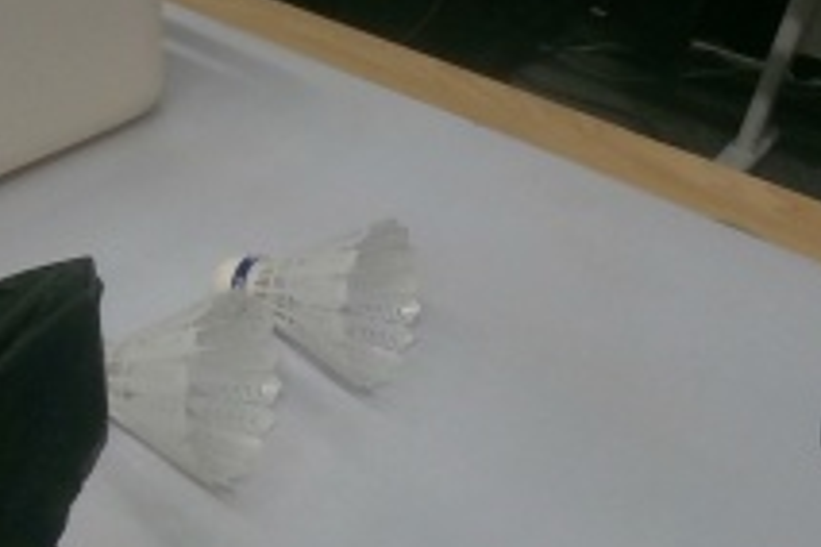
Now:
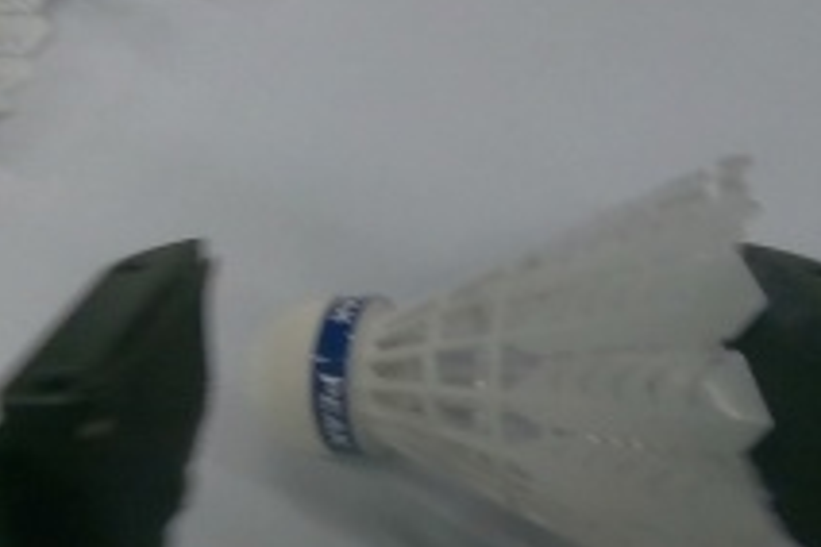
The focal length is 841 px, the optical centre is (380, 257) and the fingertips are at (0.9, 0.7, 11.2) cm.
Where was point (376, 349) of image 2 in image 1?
out of view
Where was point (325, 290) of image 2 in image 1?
out of view
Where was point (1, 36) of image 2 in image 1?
[244, 418]
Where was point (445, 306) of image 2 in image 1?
out of view
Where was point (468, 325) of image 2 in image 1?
out of view
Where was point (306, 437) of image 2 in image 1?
out of view
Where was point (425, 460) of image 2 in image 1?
out of view
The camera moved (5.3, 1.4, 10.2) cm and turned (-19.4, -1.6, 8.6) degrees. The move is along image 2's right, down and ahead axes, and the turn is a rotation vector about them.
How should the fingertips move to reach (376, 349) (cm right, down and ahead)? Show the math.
Same point in image 1: out of view, so can't triangulate
Estimated depth ≈ 12.5 cm
Right of the camera = (x - centre x) × depth / focal length = (376 - 380) × 12.5 / 841 = -0.1 cm
Down from the camera = (y - centre y) × depth / focal length = (349 - 257) × 12.5 / 841 = 1.4 cm
From the fingertips = (right, down, depth) - fingertips = (-0.1, 1.4, 12.5) - (0.9, 0.7, 11.2) = (-1.0, 0.7, 1.3) cm
Between the fingers? maybe
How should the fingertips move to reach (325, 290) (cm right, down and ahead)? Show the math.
Same point in image 1: out of view, so can't triangulate
Estimated depth ≈ 16.4 cm
Right of the camera = (x - centre x) × depth / focal length = (325 - 380) × 16.4 / 841 = -1.1 cm
Down from the camera = (y - centre y) × depth / focal length = (290 - 257) × 16.4 / 841 = 0.6 cm
From the fingertips = (right, down, depth) - fingertips = (-1.1, 0.6, 16.4) - (0.9, 0.7, 11.2) = (-2.0, -0.1, 5.2) cm
Between the fingers? no
